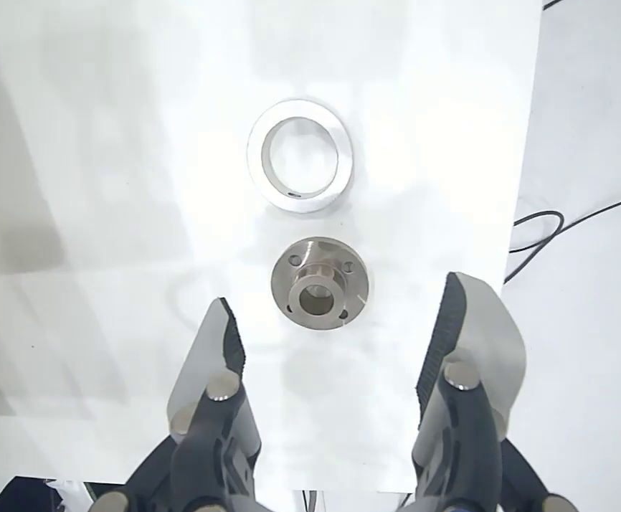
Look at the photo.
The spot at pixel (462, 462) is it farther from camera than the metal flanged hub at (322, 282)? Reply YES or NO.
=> NO
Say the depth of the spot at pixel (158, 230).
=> 0.214 m
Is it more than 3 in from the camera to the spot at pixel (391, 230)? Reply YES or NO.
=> YES
